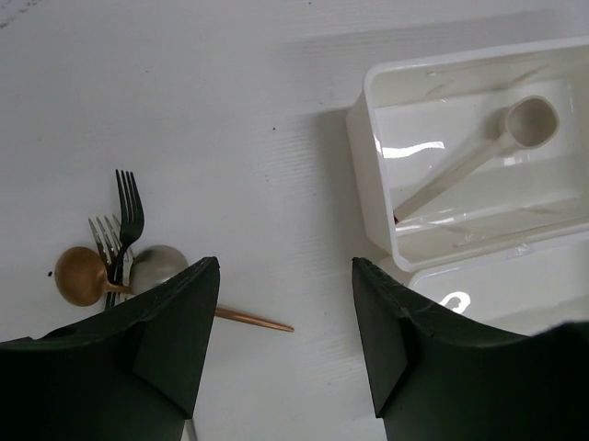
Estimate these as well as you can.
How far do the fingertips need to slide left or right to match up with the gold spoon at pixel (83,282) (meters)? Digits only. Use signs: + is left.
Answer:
0.17
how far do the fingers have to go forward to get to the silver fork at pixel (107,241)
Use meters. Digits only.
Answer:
0.10
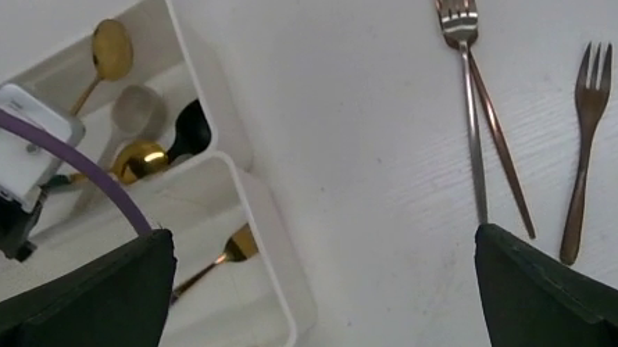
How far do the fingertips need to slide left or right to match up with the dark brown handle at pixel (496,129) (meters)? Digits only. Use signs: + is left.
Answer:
-0.12
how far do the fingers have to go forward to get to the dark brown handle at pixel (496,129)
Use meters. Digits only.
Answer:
0.21
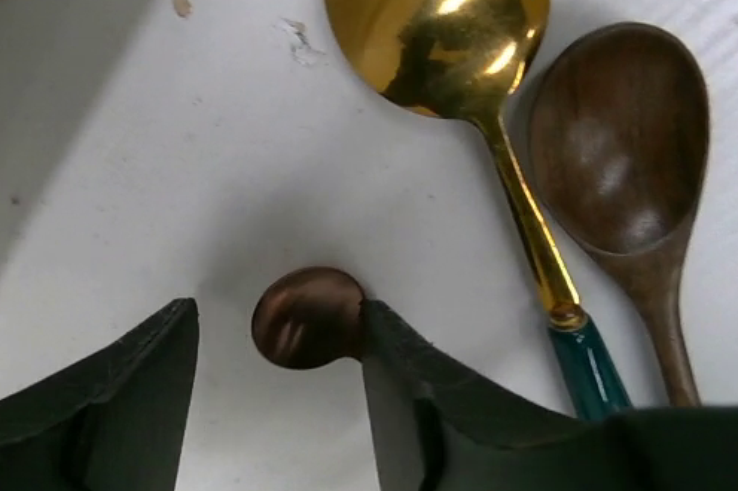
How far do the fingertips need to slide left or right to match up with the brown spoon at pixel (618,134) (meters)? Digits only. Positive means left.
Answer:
-0.07
